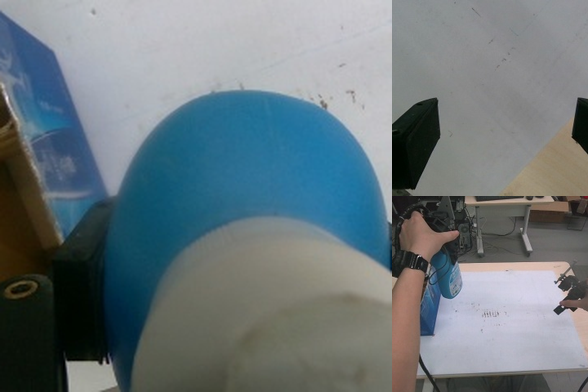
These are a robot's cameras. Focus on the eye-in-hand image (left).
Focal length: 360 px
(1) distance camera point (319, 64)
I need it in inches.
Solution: approximately 15.3 in
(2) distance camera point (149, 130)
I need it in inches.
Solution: approximately 15.3 in
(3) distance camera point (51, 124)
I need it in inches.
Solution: approximately 11.0 in
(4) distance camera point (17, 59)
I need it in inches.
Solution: approximately 10.0 in
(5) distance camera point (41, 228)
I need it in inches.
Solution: approximately 15.6 in
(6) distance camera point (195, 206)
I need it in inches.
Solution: approximately 3.2 in
